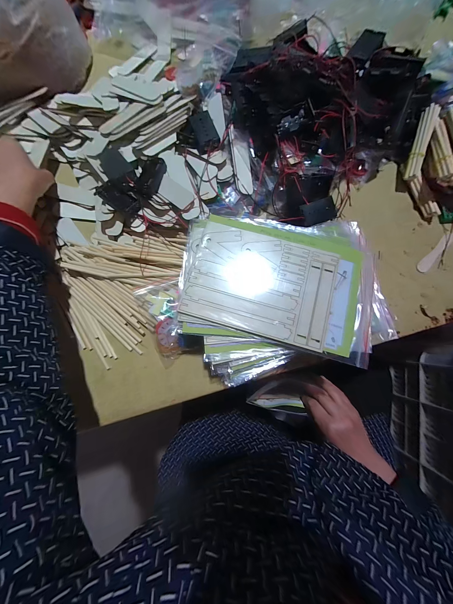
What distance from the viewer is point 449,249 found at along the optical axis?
341 mm

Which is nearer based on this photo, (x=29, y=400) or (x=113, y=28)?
(x=29, y=400)

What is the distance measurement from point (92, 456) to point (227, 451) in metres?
0.747

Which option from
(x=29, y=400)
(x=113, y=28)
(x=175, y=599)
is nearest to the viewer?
(x=175, y=599)

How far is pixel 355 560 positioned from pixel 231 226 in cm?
34.0

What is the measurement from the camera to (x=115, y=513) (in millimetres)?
809

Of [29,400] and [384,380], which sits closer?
[29,400]

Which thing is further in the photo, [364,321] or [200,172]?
[200,172]

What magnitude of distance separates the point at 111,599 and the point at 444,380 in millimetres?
632

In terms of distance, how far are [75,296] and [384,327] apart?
1.423ft

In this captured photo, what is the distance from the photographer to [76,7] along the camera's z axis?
17.25 inches

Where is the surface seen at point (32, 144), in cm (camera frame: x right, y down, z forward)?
(-33.1, -26.8, 36.4)

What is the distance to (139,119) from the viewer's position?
0.352m

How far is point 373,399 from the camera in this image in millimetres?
582

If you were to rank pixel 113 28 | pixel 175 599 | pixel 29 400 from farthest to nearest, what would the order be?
pixel 113 28 > pixel 29 400 > pixel 175 599

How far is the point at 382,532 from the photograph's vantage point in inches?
7.91

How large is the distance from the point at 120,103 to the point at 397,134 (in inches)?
17.79

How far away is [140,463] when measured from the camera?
918 millimetres

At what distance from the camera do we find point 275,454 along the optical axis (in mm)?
232

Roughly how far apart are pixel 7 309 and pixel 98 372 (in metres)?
0.142

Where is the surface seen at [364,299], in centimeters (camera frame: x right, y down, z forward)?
(17.7, -0.4, 27.4)

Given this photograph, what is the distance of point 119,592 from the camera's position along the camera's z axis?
119mm

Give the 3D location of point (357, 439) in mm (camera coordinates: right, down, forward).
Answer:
(193, 202, 315)
